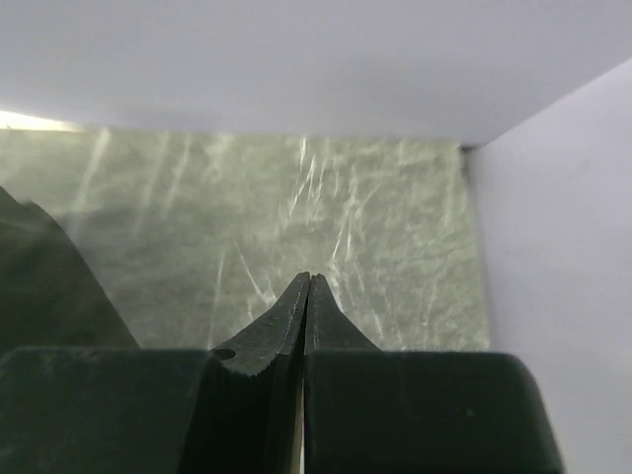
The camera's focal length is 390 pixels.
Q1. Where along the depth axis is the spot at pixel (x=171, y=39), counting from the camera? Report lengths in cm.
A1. Close to 23.1 cm.

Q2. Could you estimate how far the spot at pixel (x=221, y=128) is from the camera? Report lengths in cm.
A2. Looks like 32.8 cm.

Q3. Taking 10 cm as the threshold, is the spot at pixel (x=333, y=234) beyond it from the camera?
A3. yes

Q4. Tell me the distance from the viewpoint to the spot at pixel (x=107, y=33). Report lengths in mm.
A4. Estimated at 223 mm.

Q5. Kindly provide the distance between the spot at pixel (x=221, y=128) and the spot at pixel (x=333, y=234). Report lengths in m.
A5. Best guess: 0.131 m.

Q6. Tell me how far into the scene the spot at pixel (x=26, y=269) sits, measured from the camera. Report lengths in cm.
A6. It's 26.9 cm away.

